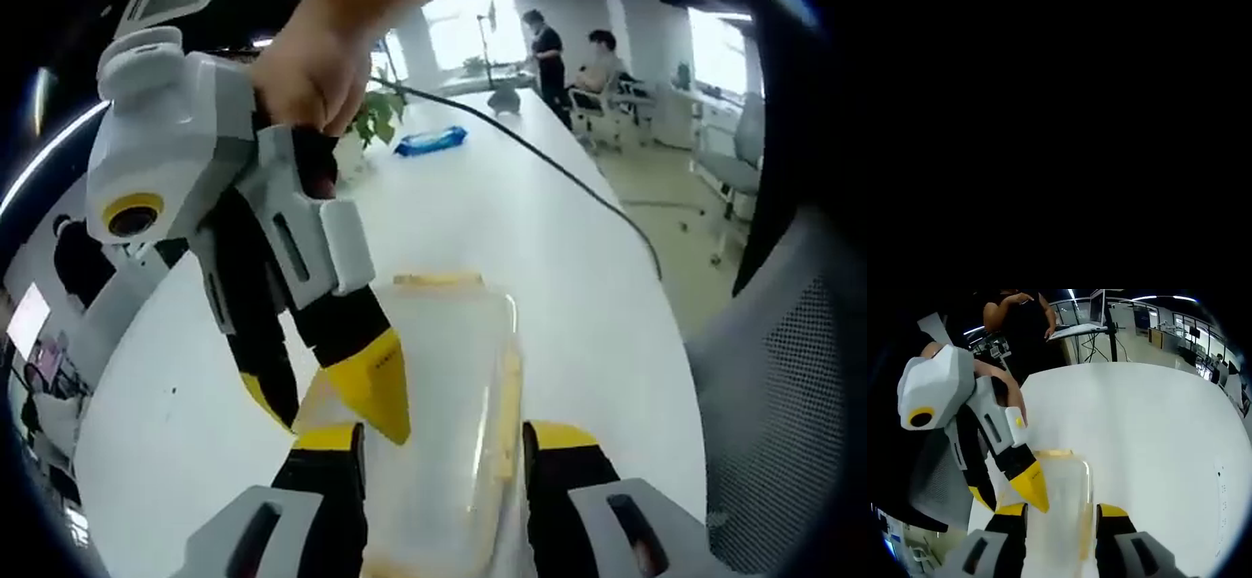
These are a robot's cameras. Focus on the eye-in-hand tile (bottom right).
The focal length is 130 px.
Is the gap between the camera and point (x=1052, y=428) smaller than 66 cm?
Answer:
yes
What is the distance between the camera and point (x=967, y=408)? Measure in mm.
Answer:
The distance from the camera to point (x=967, y=408) is 91 mm.
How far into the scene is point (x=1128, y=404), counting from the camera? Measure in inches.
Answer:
The depth of point (x=1128, y=404) is 10.6 in.
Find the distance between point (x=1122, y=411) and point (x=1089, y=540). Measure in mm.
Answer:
Measured in 3D, the distance from point (x=1122, y=411) to point (x=1089, y=540) is 270 mm.
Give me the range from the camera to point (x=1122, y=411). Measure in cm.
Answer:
The distance from the camera to point (x=1122, y=411) is 26.2 cm.
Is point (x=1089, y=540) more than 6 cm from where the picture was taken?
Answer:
yes
